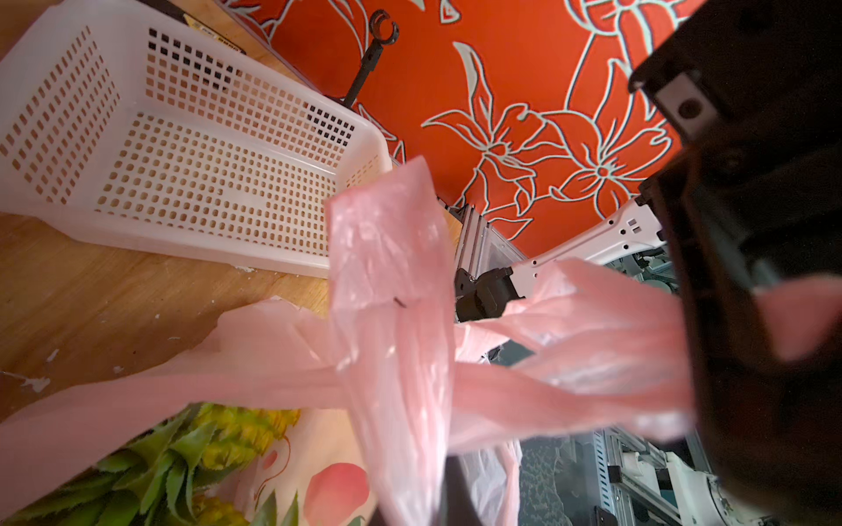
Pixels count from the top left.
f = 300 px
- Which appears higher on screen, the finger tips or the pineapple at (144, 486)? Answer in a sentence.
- In the picture, the finger tips appear higher than the pineapple at (144, 486).
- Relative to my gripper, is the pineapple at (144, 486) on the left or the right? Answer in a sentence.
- The pineapple at (144, 486) lies to the gripper's left.
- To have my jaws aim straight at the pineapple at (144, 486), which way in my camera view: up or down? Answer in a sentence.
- In the camera picture, the vertical way to aim at the pineapple at (144, 486) is down.
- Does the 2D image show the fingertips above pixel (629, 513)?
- Yes.
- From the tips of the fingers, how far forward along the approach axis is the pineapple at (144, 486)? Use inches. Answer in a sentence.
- Depth-wise, along the approach, the pineapple at (144, 486) lies in front of the fingers by 1.7 in.
